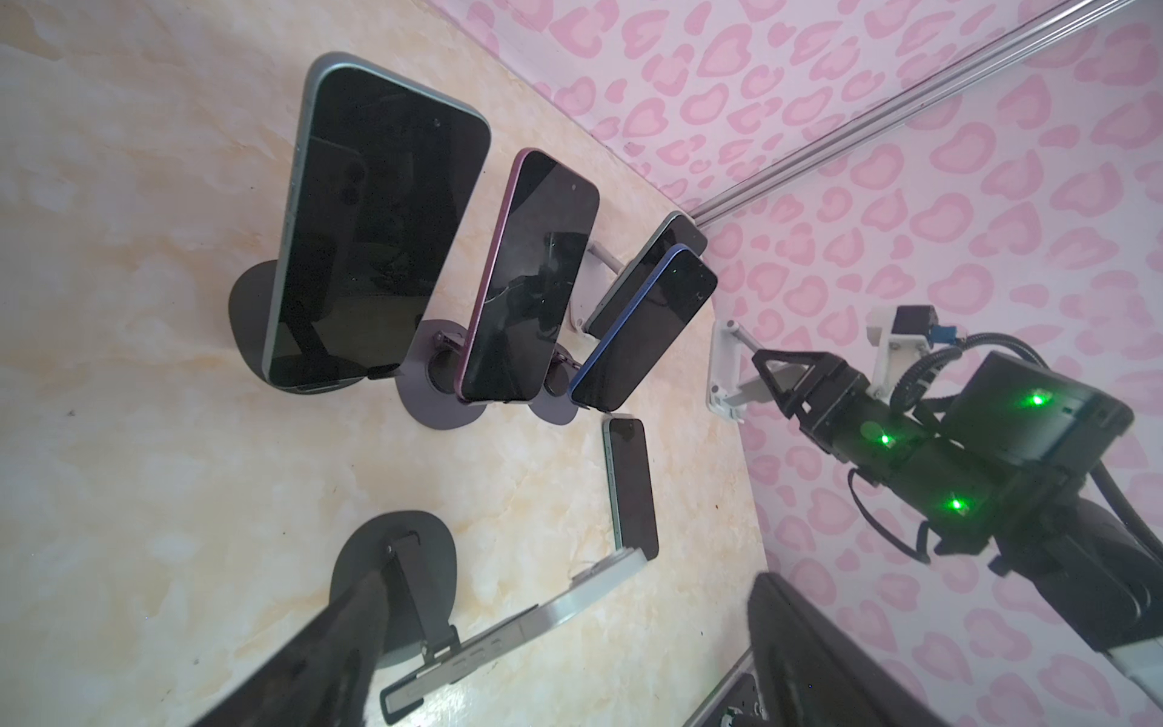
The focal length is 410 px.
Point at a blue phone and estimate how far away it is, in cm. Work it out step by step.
Pixel: (676, 291)
Endpoints: (587, 406), (700, 260)
Span in the image = √((700 - 587)² + (406 - 260)²) = 185 px
Actual span ≈ 14.5 cm
Depth = focal length · actual span / span in the image = 410 · 14.5 / 185 = 32.1 cm
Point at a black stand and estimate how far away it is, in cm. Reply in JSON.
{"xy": [401, 546], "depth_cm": 25.2}
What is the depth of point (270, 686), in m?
0.062
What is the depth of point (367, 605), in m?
0.084
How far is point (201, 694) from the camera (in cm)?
18.6
